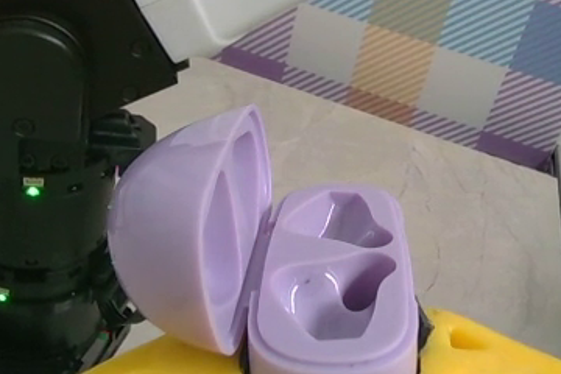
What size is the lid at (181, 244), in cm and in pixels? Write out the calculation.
Real size ≈ 2.7 cm
Edges: (163, 331), (209, 119)
Apparent size = √((209 - 163)² + (331 - 119)²) = 217 px
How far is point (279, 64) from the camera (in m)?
0.799
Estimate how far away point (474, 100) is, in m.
0.748
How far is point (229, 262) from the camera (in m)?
0.075
